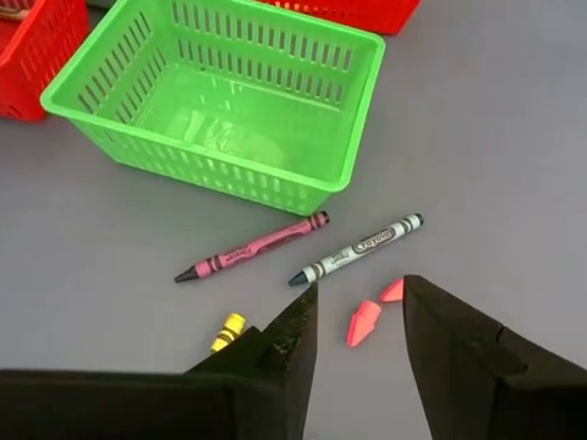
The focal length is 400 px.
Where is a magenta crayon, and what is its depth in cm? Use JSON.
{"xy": [250, 249], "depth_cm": 21.7}
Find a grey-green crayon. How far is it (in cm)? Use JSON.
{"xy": [356, 248], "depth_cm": 22.5}
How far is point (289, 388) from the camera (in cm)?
6.2
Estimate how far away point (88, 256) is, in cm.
21.4
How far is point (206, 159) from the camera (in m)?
0.20
